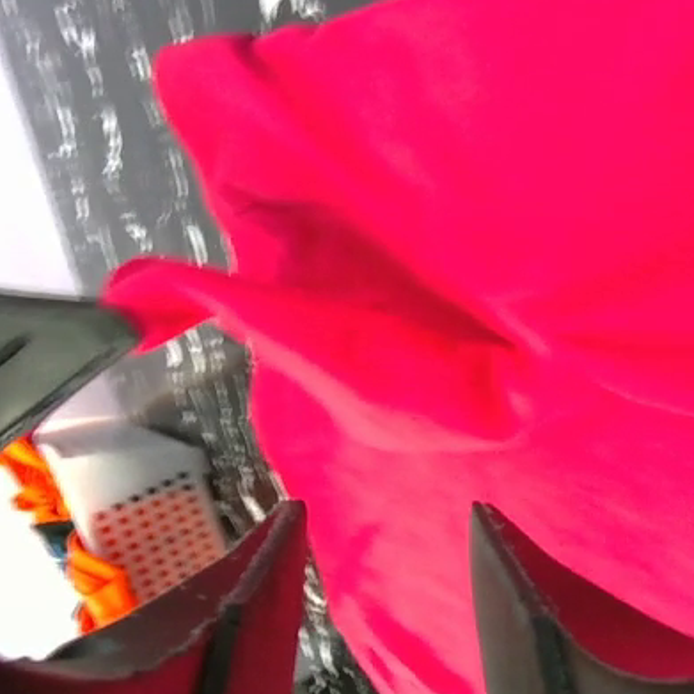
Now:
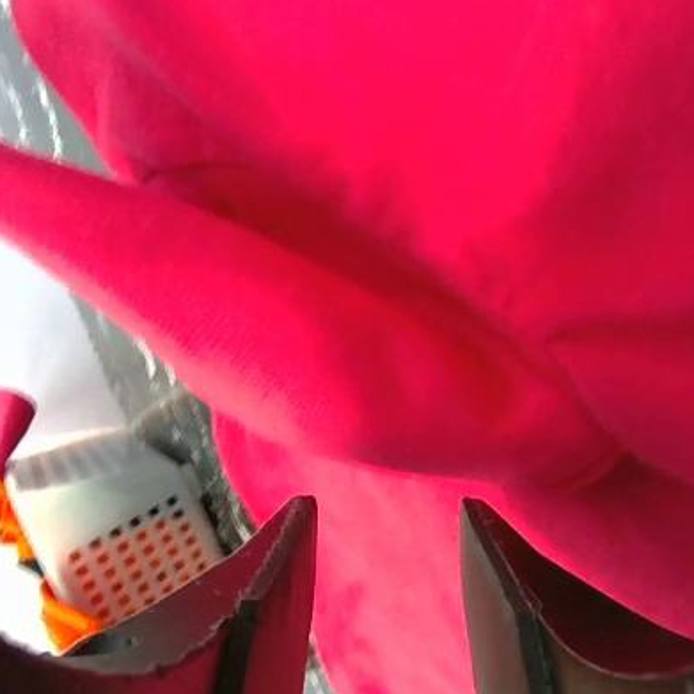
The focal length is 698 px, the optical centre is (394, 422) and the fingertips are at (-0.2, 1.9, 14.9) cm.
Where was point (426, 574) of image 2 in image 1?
[439, 502]
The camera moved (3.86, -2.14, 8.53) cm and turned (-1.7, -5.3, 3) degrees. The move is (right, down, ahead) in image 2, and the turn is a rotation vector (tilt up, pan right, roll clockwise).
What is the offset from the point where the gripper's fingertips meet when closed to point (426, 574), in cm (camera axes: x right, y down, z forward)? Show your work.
Same point in image 1: (439, 502)
Lens distortion: small
Corrected for the turn = (439, 502) rotated by (1.7, 5.3, -3) degrees = (508, 478)
Disparity in y = 478 - 574 = -96 px
Pixels from centre = 478 - 422 = 56 px
Depth = (focal length × move down - pixels from centre × move ahead) / disparity = (698 × (-2.14) - 56 × 8.53) / (-96) = (-1493.72 - 477.68) / (-96) = -1971.4 / (-96) = 20.5 cm
Right of the camera = (x - centre x) × depth / focal length = (426 - 394) × 20.5 / 698 = 0.9 cm
Down from the camera = (y - centre y) × depth / focal length = (574 - 422) × 20.5 / 698 = 4.5 cm
Offset = (right, down, depth) - fingertips = (0.9, 4.5, 20.5) - (-0.2, 1.9, 14.9) = (1.1, 2.6, 5.6) cm
Would closing now pinch that exact spot? no
